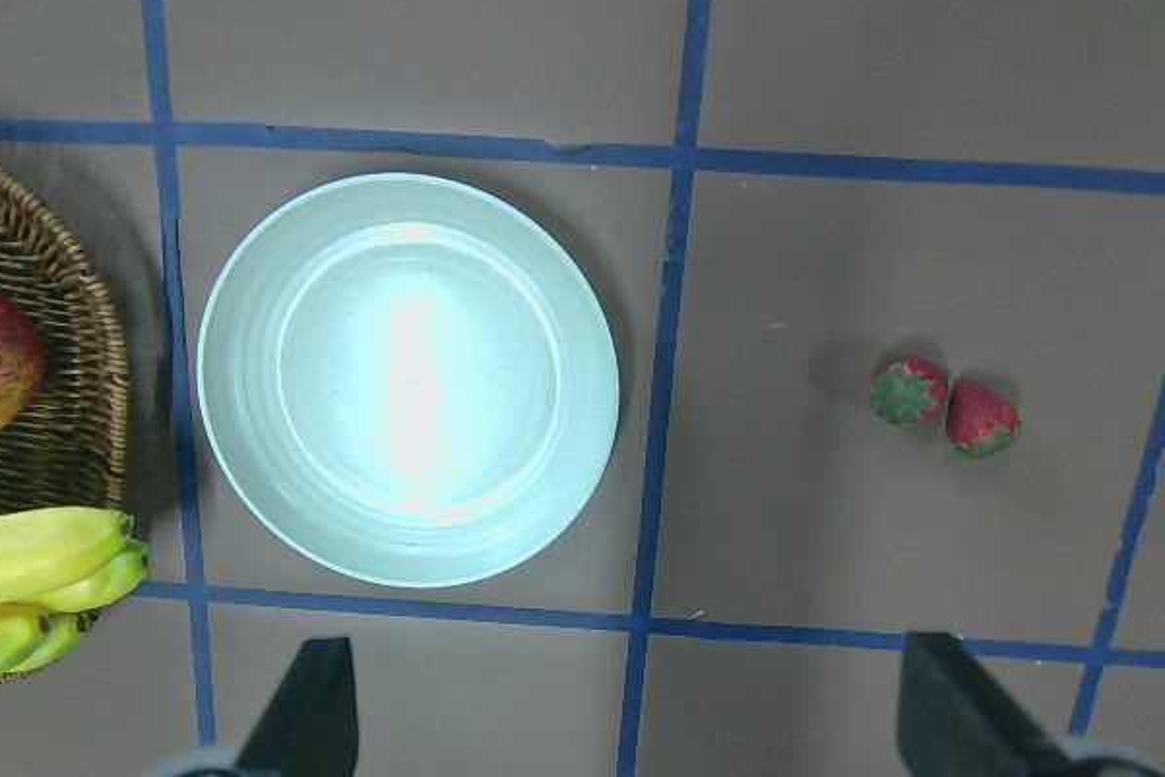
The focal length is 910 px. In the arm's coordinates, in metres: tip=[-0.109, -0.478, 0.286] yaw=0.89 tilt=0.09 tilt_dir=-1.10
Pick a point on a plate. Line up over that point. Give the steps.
Plate: pixel (409, 367)
Spot straight below the gripper: (618, 353)
Error right in the picture ≈ -0.099 m
Error up in the picture ≈ -0.010 m
Picture right, in the arm's axes = (cos(yaw), sin(yaw)) = (cos(0.89), sin(0.89)) = (0.629, 0.777)
Picture up, in the arm's axes = (-sin(yaw), cos(yaw)) = (-0.777, 0.629)
Move = error right × picture right + error up × picture up = -0.099 × (0.629, 0.777) + (-0.010) × (-0.777, 0.629) = (-0.055, -0.083) m
Goal = tip + move = (-0.109, -0.478) + (-0.055, -0.083) = (-0.164, -0.561) m
Length of the move = √((-0.055)² + (-0.083)²) = 0.100 m
Lined up before the move (within 0.02 m)? 0.100 ≥ 0.02, so no
